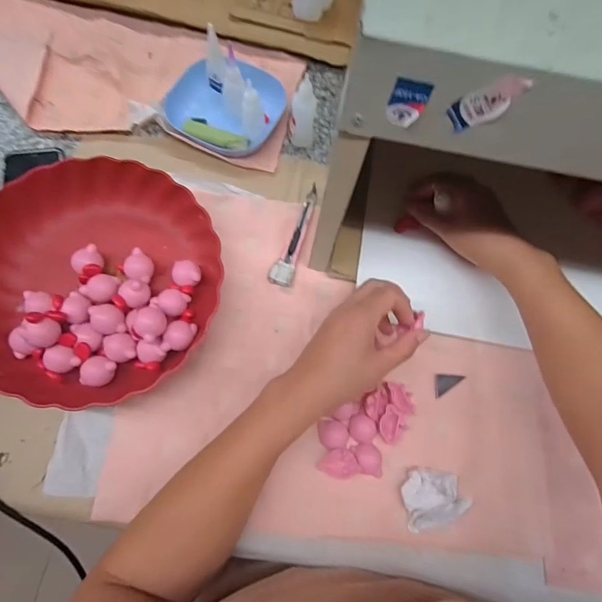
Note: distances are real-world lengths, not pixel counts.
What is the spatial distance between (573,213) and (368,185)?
10.75 inches

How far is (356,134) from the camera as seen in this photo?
22.8 centimetres

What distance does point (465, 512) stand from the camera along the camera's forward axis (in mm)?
352

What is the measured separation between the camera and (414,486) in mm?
350

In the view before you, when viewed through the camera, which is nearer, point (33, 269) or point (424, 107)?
point (424, 107)

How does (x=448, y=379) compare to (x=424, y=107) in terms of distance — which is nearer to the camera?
(x=424, y=107)

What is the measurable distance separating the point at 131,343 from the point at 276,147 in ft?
0.984

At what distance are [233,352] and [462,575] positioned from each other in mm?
296

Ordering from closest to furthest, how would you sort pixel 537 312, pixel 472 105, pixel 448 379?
pixel 472 105 < pixel 537 312 < pixel 448 379

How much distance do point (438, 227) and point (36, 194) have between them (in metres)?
0.425

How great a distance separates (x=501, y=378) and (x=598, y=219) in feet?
0.845

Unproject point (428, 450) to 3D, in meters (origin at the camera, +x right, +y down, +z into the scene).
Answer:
(0.128, 0.150, 0.372)

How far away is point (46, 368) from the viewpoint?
355mm

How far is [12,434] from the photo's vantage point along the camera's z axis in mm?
359

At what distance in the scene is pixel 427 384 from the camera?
398 mm

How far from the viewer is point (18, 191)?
37.9 cm

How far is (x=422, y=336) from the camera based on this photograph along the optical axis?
1.081 ft

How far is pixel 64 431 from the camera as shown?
35.6 centimetres

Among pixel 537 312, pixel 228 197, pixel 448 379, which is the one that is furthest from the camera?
pixel 228 197

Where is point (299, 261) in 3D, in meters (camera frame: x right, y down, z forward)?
(-0.002, -0.045, 0.428)

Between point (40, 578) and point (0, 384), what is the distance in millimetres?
360

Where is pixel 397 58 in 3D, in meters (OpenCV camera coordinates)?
(0.047, -0.120, 0.184)

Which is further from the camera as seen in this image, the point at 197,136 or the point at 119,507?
the point at 197,136
